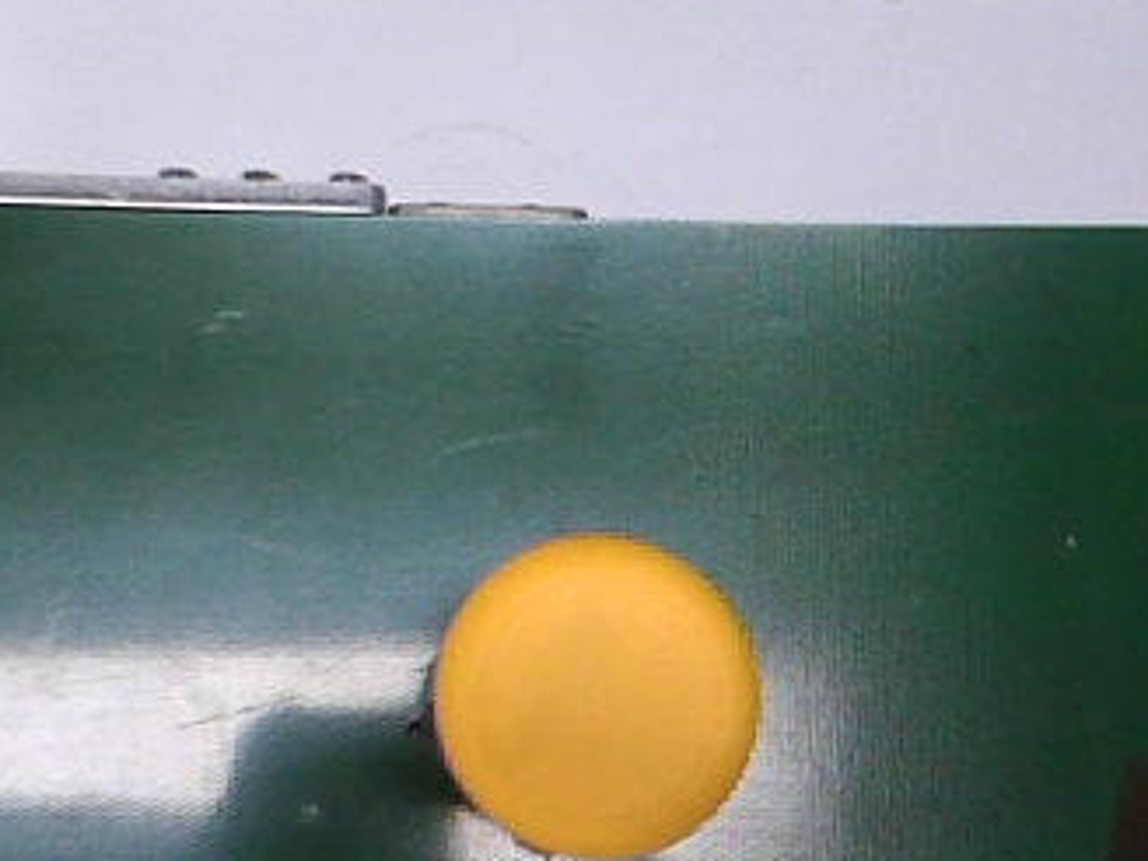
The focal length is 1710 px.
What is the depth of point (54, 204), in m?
0.250
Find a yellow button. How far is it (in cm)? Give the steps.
Location: (596, 670)
Endpoints: (462, 607), (730, 786)
Size in pixels = sqrt((730 - 462)**2 + (786 - 607)**2) = 322 px
Actual size ~ 3.5 cm
Depth = focal length * actual size / size in pixels = 1710 * 3.5 / 322 = 18.6 cm
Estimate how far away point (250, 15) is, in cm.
35.8
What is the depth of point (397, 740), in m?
0.240
